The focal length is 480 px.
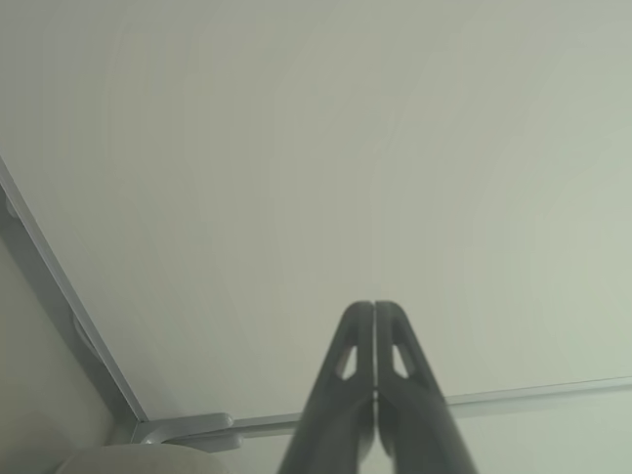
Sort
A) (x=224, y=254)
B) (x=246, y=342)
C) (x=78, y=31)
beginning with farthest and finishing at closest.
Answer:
(x=246, y=342) > (x=224, y=254) > (x=78, y=31)

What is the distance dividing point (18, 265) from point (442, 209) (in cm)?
66.7

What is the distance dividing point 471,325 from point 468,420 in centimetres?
25.1

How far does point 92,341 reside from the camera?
85.5 cm

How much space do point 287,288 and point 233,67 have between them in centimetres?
33.8

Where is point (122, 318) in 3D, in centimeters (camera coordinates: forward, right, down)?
(82.7, -31.7, 13.6)

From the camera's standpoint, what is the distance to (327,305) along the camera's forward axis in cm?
79.6

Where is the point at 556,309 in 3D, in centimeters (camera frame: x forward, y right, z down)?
(78.0, 42.0, 12.5)

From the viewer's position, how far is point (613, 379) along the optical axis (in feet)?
2.801

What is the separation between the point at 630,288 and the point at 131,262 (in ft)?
2.684

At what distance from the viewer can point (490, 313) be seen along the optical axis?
79.2cm

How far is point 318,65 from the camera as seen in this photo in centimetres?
60.1

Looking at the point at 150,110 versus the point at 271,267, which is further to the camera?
the point at 271,267

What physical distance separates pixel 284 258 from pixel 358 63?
0.305 m

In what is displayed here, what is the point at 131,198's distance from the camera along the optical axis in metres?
0.710

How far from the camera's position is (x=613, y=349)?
81.8 cm

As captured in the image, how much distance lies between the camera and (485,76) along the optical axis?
1.950 ft

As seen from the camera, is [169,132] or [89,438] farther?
[89,438]

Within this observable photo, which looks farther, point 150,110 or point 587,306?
point 587,306

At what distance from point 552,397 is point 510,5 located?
2.365 feet

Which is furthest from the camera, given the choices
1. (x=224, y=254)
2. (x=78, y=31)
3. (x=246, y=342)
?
(x=246, y=342)

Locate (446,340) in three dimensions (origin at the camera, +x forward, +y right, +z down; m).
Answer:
(0.831, 0.237, 0.187)

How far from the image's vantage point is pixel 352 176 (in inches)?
26.57
